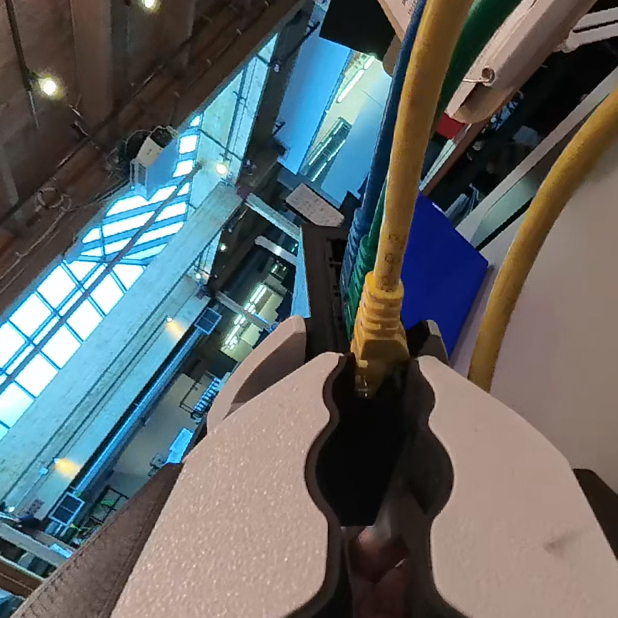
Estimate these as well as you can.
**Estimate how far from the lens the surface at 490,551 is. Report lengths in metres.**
About 0.072 m.

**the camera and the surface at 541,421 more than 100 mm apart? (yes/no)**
Yes.

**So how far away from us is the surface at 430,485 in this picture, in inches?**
About 3.9 in.

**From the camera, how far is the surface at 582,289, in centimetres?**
About 31.4 cm.

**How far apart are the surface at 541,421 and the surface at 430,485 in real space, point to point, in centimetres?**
About 18.2 cm.

